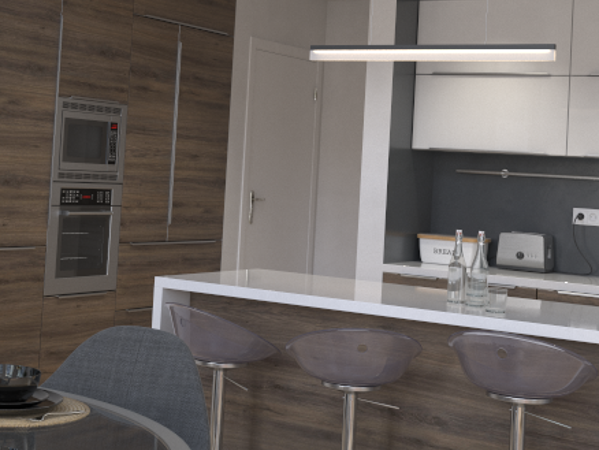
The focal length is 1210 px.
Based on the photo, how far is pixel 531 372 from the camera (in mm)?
3863

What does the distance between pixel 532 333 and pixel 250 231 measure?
3.85m

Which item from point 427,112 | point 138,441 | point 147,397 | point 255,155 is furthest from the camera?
point 255,155

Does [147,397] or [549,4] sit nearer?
[147,397]

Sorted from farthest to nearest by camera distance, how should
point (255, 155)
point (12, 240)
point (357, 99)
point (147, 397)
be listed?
point (357, 99) > point (255, 155) > point (12, 240) > point (147, 397)

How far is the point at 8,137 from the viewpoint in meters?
5.71

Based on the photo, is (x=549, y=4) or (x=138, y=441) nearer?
(x=138, y=441)

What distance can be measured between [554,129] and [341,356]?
2474 mm

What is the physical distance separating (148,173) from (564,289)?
2327mm

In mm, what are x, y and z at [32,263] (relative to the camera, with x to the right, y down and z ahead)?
(-1317, 191, 5939)

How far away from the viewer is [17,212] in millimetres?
5810

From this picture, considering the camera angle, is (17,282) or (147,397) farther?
(17,282)

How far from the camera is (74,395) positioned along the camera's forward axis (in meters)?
2.69

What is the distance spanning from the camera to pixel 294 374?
472 centimetres

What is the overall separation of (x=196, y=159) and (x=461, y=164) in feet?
5.09

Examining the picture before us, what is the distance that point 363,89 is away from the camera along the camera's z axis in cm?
833

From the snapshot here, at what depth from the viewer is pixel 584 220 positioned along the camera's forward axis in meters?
6.40

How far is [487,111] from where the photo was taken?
20.7 feet

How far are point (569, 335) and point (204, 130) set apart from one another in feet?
11.8

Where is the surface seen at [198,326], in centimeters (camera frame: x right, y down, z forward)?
(-37, 36, 444)

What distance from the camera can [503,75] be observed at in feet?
20.6

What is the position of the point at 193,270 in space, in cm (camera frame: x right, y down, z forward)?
(-63, 27, 721)

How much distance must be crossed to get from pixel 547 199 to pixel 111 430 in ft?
14.7
